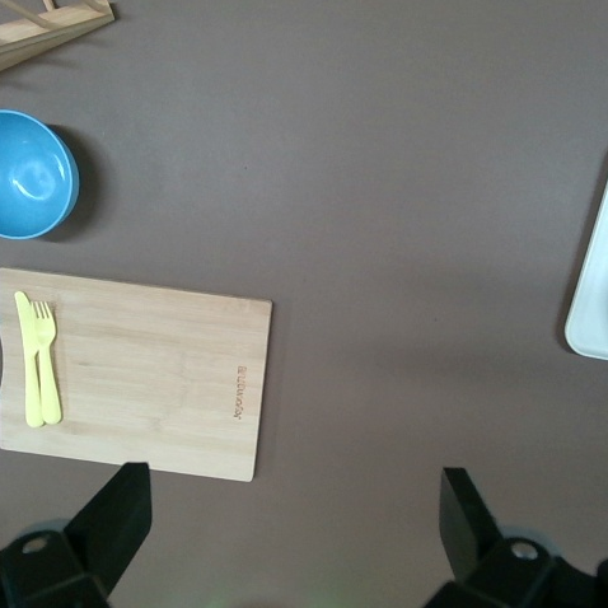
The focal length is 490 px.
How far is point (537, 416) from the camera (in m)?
0.629
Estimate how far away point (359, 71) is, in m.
0.552
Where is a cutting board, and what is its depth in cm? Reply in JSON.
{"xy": [160, 366], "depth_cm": 60.7}
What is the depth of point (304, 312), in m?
0.606
